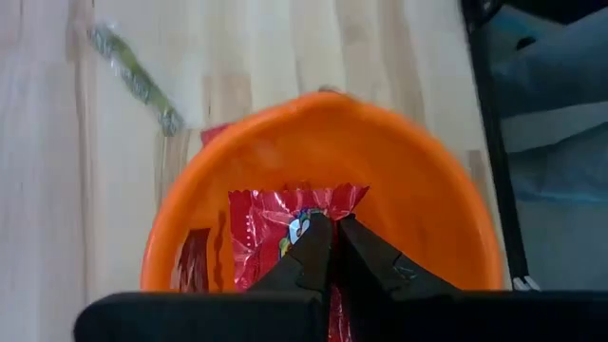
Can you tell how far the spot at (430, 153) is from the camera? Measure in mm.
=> around 154 mm
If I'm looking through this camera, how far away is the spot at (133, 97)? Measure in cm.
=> around 26.3 cm
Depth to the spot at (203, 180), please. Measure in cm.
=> around 14.0 cm
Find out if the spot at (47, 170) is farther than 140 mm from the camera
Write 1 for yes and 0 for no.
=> 1
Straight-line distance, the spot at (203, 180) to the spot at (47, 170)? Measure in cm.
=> around 19.3 cm
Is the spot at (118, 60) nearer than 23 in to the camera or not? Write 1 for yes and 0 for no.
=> 1
